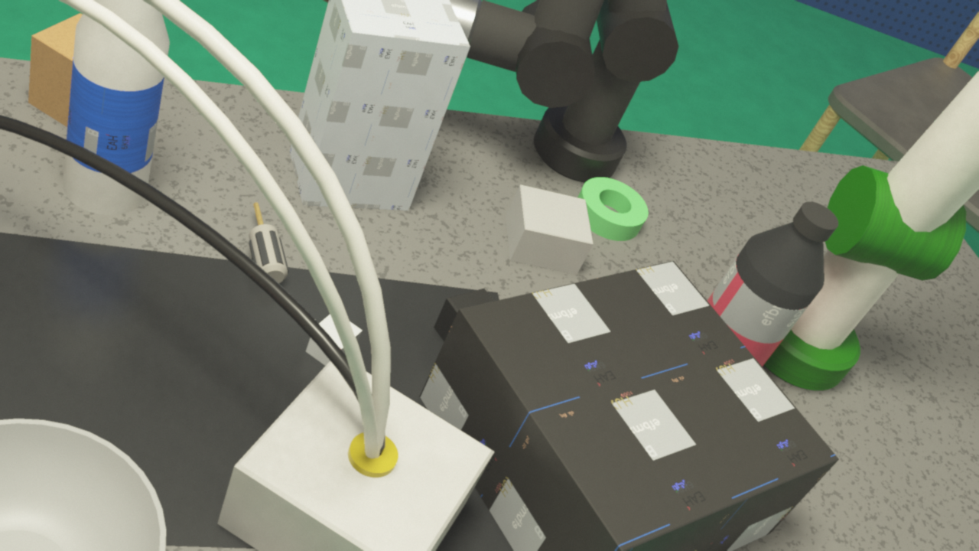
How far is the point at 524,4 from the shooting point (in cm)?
262.1

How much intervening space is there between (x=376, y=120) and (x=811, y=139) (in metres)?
1.207

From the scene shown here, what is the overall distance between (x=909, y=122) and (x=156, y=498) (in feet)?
5.066

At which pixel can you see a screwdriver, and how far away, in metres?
(268, 249), 0.792 metres

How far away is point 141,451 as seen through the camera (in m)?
0.665

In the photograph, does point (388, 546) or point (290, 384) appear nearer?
point (388, 546)

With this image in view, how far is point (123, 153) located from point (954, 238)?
617 mm

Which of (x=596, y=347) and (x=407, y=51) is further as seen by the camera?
(x=407, y=51)

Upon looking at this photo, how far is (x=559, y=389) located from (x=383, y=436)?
0.124 m

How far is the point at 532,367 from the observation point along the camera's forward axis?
2.263 ft

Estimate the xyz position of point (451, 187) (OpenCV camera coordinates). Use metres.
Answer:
(-0.034, -0.078, 0.951)

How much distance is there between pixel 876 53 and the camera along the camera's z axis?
311.3cm

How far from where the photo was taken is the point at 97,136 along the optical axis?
2.438 ft

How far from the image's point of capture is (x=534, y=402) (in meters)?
0.669

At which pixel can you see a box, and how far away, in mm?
[379, 96], 810 mm

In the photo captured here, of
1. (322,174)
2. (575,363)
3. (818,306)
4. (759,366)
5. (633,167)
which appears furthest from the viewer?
(633,167)

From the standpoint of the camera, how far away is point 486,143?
39.96 inches

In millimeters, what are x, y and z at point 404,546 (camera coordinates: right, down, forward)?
(-48, 152, 604)

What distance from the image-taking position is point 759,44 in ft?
9.524
